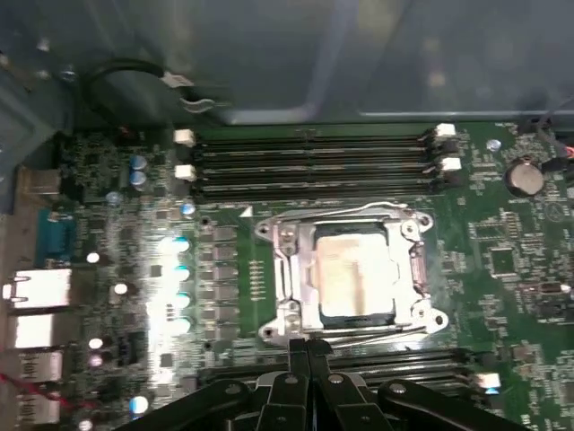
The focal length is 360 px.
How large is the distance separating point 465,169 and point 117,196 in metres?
0.206

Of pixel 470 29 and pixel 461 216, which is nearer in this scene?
pixel 470 29

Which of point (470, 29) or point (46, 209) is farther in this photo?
point (46, 209)

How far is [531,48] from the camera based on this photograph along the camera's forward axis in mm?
159

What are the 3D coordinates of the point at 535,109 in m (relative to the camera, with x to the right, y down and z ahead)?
(0.154, -0.068, 0.217)

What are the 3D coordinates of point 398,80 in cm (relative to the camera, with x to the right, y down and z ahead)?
(5.7, -7.0, 17.8)

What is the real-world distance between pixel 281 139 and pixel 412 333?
131mm

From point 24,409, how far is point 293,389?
135 millimetres

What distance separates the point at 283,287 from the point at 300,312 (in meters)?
0.015

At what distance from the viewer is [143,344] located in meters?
0.183

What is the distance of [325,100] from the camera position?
19.4cm

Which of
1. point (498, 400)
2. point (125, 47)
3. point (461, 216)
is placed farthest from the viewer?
point (461, 216)

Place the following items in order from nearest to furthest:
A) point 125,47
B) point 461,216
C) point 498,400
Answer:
point 125,47, point 498,400, point 461,216

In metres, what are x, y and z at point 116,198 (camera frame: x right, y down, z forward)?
(-0.094, -0.011, 0.197)

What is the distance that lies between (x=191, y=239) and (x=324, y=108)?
0.105 metres

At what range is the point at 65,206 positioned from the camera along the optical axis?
0.626 ft

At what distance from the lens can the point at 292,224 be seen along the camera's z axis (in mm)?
198

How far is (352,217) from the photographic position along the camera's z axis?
202 millimetres

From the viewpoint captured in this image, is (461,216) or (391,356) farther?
(461,216)

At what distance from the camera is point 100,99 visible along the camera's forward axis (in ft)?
0.565

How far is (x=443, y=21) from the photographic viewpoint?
0.139 m

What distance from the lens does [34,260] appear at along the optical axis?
0.174 metres

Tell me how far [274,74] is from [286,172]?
0.055m
